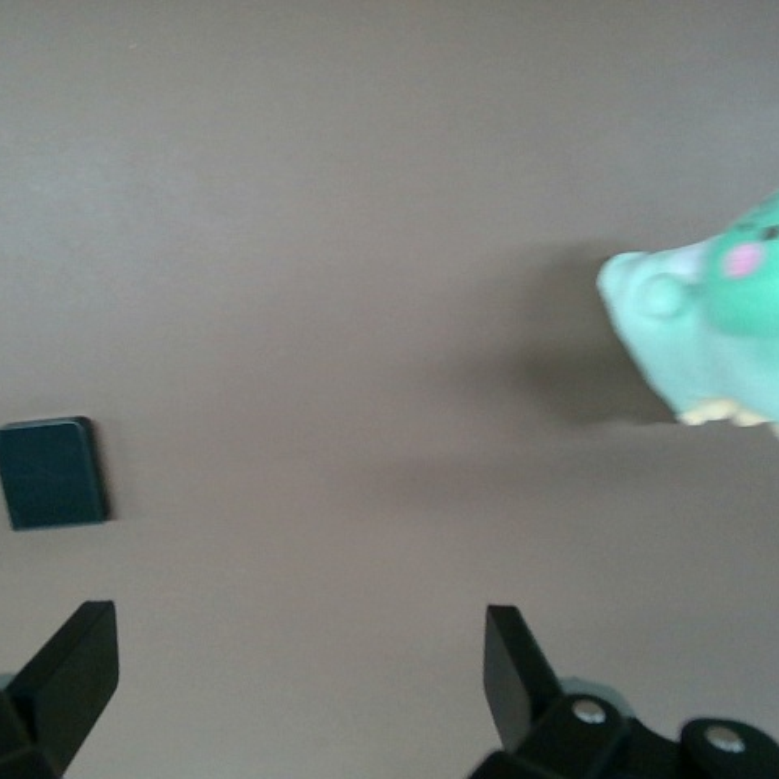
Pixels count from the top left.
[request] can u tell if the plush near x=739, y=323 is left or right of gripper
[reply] Right.
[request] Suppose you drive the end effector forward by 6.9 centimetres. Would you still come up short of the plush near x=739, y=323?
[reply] Yep
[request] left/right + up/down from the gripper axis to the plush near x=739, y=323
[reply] Right by 20.5 centimetres and up by 7.6 centimetres.
